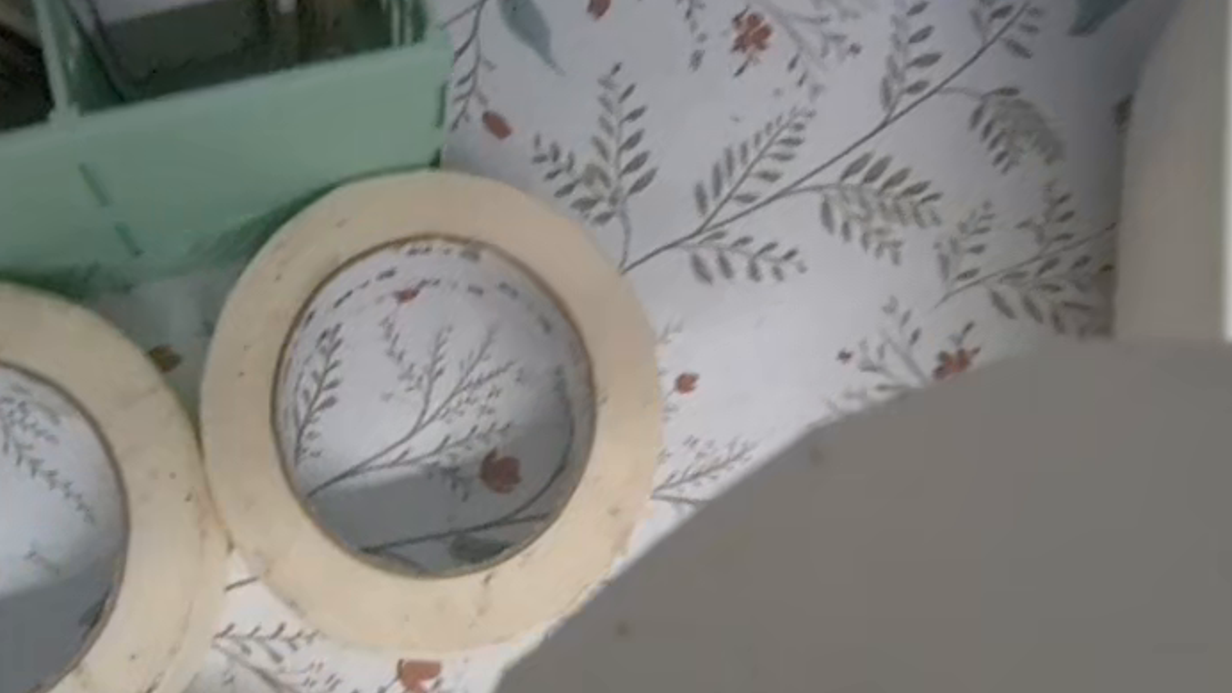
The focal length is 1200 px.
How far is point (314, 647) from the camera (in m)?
0.312
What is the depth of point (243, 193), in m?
0.295
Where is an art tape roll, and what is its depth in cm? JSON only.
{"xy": [437, 414], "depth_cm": 32.9}
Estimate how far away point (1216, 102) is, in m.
0.281
